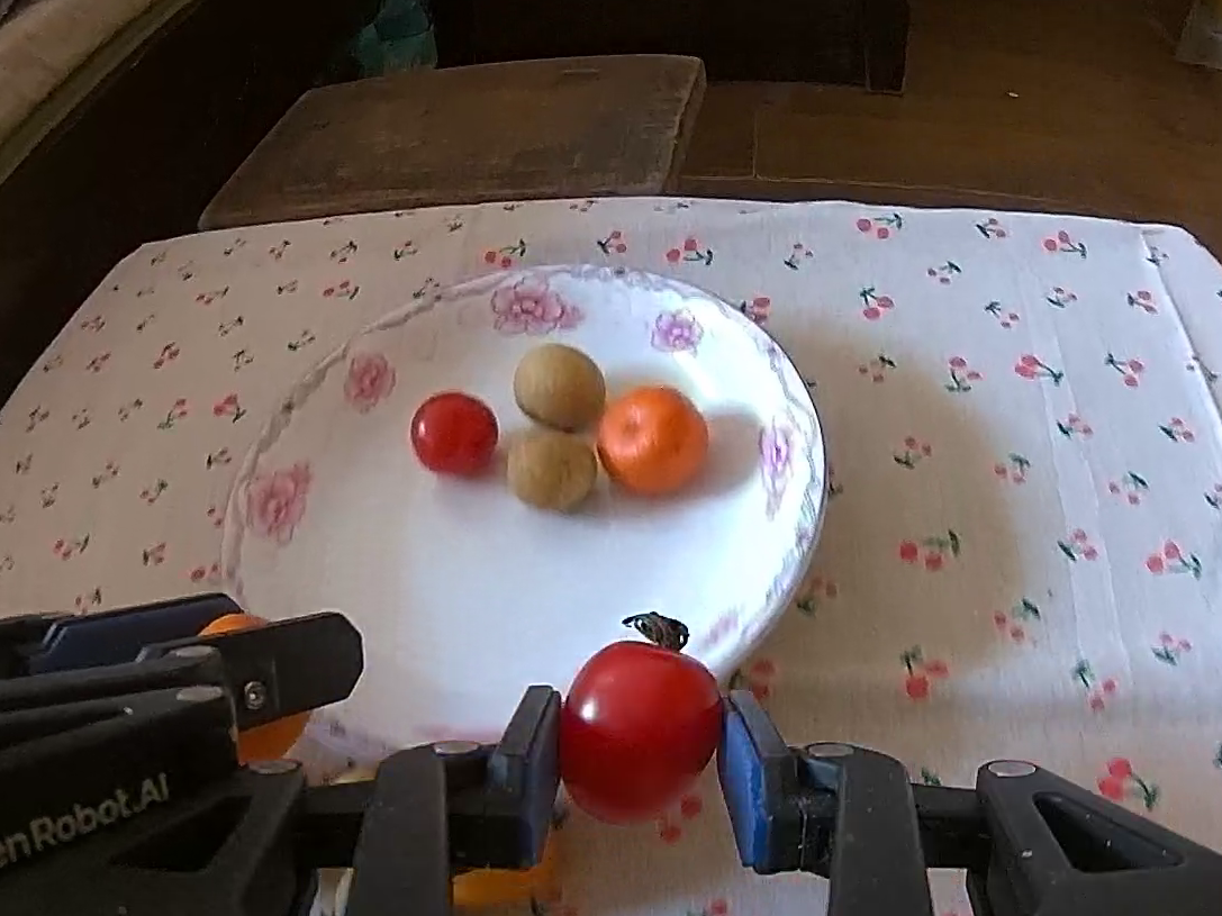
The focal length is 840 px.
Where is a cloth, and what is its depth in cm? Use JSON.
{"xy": [1078, 454], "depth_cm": 25.4}
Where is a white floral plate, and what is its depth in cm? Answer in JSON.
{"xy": [359, 589], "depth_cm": 25.6}
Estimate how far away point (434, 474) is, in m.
0.28
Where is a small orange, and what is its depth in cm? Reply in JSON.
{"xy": [653, 437], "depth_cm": 24.9}
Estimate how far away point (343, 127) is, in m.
0.46
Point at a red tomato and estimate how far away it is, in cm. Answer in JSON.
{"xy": [642, 732], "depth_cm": 13.2}
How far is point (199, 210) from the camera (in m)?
0.55
